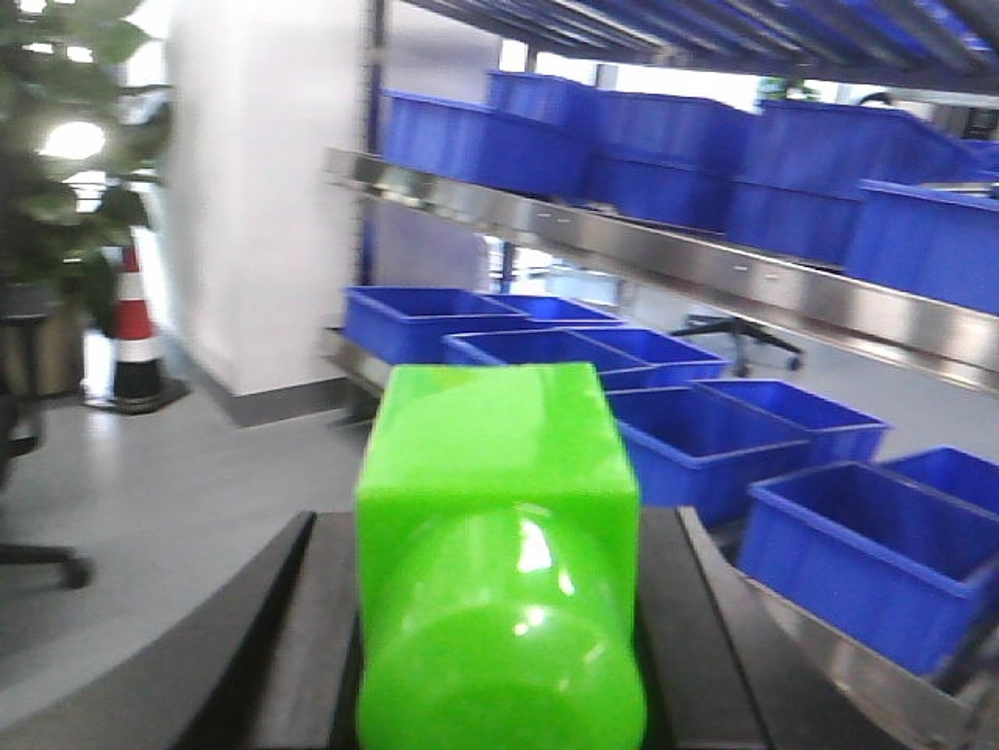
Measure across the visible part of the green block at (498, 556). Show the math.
Actual span ≈ 3.1 cm
Opposite edges: (358, 558), (636, 556)
Span in pixels = √((636 − 358)² + (558 − 556)²) = 278 px
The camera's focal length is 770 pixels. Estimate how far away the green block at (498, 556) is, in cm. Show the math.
Depth = focal length × actual span / span in pixels = 770 × 3.1 / 278 = 8.6 cm
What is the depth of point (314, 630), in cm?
9.3
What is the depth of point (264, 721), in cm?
8.2
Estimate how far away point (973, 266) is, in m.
1.109
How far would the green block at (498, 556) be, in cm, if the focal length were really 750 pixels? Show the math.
Depth = focal length × actual span / span in pixels = 750 × 3.1 / 278 = 8.4 cm
